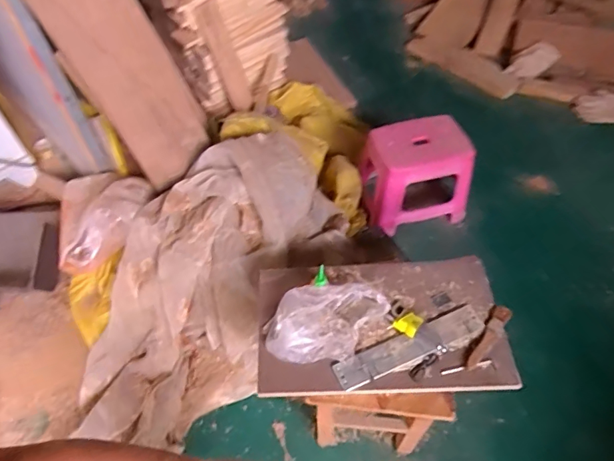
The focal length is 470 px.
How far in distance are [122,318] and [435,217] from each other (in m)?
1.122

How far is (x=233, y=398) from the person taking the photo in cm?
136.6

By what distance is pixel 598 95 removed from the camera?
2.185 meters

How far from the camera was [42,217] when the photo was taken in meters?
1.595

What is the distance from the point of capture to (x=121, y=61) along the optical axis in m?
1.220

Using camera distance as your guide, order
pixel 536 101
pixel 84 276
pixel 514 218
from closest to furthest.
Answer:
pixel 84 276, pixel 514 218, pixel 536 101

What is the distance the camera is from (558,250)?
1727 mm

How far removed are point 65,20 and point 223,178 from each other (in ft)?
1.818

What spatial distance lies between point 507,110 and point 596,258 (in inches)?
31.96

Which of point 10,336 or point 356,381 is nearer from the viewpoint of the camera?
point 356,381

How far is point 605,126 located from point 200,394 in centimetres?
199.2

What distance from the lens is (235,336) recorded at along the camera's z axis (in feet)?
4.246

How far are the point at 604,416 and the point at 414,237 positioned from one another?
764mm

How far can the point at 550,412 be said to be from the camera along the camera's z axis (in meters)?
1.329

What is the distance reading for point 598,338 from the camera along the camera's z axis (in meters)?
1.505

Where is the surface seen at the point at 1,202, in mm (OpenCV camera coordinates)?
(-1223, -113, 1789)

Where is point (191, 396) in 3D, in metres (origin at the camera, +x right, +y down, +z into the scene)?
(-0.341, 0.490, 1.355)

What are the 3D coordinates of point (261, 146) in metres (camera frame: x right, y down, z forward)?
(-0.141, -0.257, 1.426)

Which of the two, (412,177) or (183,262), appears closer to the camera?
(183,262)

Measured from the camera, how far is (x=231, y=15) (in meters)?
1.835

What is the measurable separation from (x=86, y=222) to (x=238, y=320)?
555mm

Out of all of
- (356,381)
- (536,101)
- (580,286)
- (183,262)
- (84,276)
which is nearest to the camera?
(356,381)
